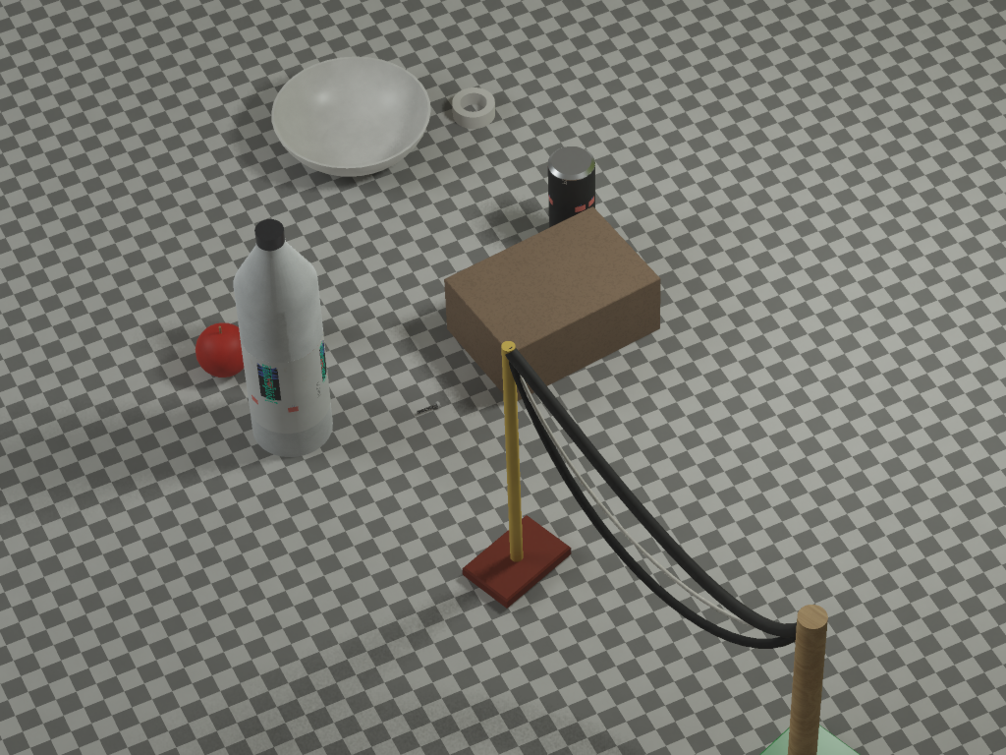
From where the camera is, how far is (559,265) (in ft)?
11.627

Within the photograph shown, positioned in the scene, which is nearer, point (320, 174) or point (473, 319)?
point (473, 319)

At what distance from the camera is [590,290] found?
351.8 cm

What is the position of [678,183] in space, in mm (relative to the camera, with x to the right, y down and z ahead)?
(204, -226, 3740)

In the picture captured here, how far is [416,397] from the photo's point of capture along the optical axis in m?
3.534

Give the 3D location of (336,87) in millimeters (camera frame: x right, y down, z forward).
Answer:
(-198, -346, 3827)

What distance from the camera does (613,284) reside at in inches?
138.71

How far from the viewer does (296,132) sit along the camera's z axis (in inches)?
149.15

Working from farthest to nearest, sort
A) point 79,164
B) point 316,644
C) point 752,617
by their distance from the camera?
point 79,164
point 316,644
point 752,617

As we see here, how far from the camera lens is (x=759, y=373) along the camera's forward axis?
3544mm

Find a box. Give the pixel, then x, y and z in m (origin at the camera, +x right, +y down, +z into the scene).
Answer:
[554, 300], at (0.056, -0.084, 3.510)

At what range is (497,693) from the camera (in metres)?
3.270

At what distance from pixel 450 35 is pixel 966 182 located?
0.658 m

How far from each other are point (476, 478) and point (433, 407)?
109 mm

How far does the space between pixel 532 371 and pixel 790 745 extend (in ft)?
1.461

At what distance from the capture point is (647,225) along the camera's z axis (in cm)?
369.6

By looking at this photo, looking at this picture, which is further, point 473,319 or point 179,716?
point 473,319

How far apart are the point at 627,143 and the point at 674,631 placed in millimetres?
715
